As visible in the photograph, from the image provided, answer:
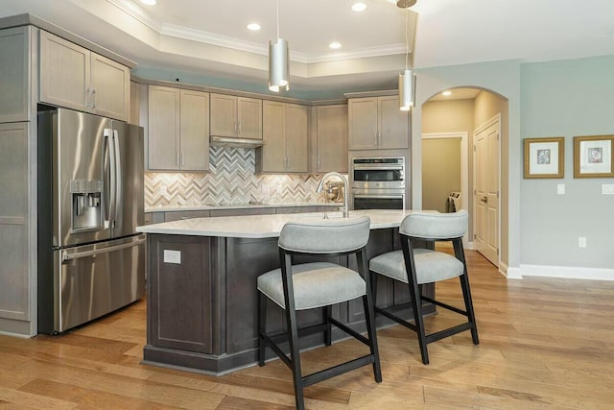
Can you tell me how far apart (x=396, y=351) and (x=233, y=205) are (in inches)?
120

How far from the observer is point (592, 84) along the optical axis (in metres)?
4.42

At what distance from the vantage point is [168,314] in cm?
235

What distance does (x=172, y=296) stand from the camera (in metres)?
2.33

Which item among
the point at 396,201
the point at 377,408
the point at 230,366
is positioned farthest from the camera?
the point at 396,201

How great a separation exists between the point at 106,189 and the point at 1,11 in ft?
5.04

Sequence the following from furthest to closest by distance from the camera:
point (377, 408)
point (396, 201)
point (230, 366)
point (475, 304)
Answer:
1. point (396, 201)
2. point (475, 304)
3. point (230, 366)
4. point (377, 408)

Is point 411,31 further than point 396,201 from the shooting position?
No

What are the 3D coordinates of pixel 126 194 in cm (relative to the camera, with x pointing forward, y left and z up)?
(338, 167, 10)

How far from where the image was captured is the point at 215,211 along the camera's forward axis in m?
4.58

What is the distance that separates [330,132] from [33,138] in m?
3.63

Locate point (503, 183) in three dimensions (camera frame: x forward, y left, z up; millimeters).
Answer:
(4762, -2554, 275)

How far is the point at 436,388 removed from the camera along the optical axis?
6.77ft

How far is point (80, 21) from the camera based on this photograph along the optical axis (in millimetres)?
3211

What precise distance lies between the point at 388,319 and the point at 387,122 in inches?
113

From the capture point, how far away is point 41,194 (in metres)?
2.87

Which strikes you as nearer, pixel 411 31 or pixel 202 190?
pixel 411 31

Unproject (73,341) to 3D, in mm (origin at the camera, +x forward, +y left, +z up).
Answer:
(2766, 1766, -1030)

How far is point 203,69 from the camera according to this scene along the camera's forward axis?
474 centimetres

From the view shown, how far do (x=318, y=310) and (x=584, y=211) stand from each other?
3858 mm

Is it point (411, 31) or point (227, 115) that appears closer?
point (411, 31)

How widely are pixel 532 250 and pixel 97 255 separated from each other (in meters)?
4.90

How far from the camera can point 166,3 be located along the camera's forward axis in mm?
3508
